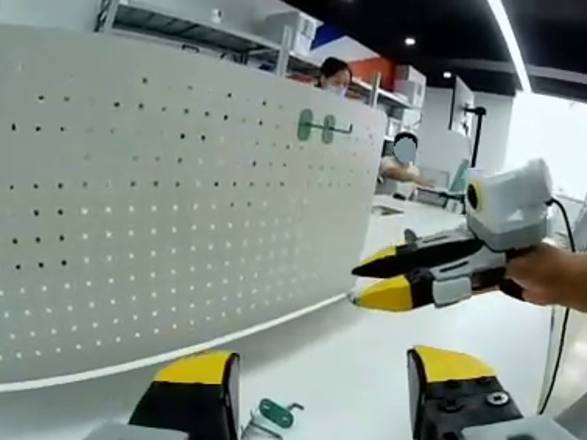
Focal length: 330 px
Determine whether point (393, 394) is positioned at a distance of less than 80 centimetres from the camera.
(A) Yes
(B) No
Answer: A
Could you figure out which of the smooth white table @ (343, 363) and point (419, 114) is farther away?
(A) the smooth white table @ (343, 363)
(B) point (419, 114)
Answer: B
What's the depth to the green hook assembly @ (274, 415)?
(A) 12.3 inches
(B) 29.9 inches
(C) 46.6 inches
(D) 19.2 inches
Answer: A
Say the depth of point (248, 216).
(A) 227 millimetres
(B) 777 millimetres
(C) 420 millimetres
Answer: C
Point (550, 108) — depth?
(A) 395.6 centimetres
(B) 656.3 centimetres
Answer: A
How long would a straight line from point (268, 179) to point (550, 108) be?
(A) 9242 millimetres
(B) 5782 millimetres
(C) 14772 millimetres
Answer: B
